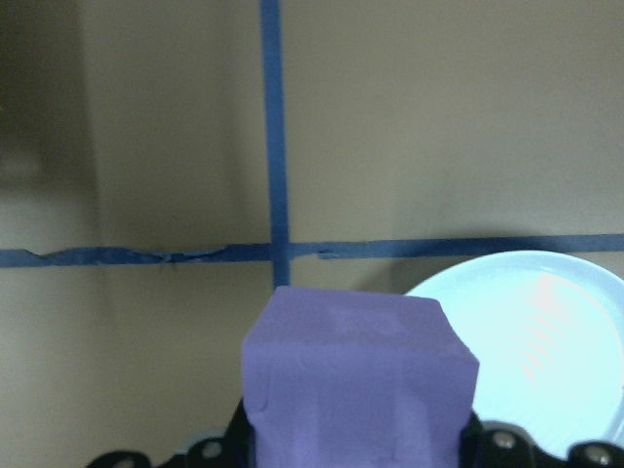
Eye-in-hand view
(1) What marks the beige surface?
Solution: Strips of blue tape cross on it, one running vertically and one horizontally.
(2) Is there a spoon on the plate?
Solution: No, no spoon is visible.
(3) How far does the spot at <59, 231> lie from the point of view of this shot? Round it.
Solution: The depth is 10 inches.
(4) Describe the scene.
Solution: A purple block is held up close to the camera, with dark gripper parts visible on either side of it. Behind it is a beige surface marked with crossing strips of blue tape. A round, pale blue plate lies at the lower right.
(5) In this photo, does the spot at <12, 260> lie less than 4.3 inches from the point the shot was taken from?
Solution: no
(6) Would you say the spot at <535, 41> or the spot at <320, 417> is farther from the camera?
Solution: The spot at <535, 41> is the farther one.
(7) Order the purple block at pixel <357, 374> and the spot at <530, 268> by distance to the camera: which is closest?
Solution: The purple block at pixel <357, 374>, it seems.
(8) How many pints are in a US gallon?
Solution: Eight pints.
